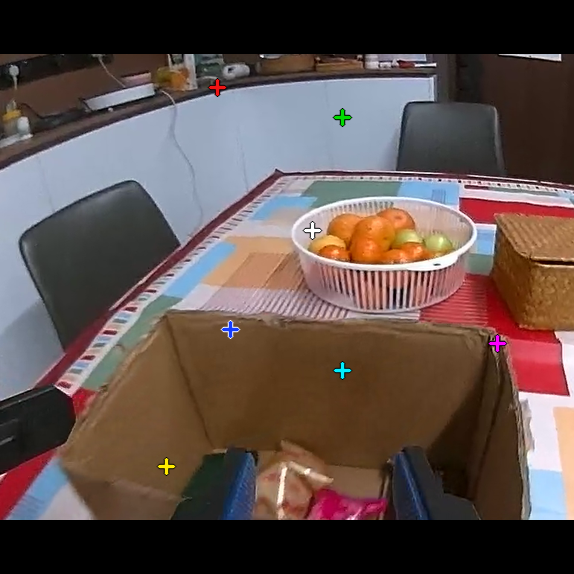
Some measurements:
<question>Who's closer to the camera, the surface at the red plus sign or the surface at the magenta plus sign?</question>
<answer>surface at the magenta plus sign</answer>
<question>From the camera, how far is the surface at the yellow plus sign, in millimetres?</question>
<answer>316</answer>
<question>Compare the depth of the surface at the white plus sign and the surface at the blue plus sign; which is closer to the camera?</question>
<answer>surface at the blue plus sign</answer>
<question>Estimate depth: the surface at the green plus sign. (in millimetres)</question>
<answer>1923</answer>
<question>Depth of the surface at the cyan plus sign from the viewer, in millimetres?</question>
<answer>306</answer>
